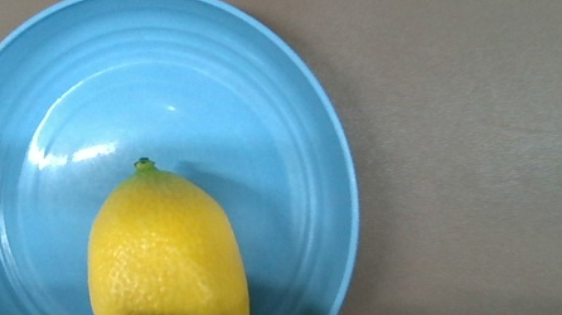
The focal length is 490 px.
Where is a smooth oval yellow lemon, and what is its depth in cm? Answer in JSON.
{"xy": [169, 280], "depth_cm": 17.1}
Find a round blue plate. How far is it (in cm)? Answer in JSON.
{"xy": [0, 159], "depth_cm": 24.2}
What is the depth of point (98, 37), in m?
0.232
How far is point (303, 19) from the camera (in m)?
0.224
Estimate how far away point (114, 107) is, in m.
0.238
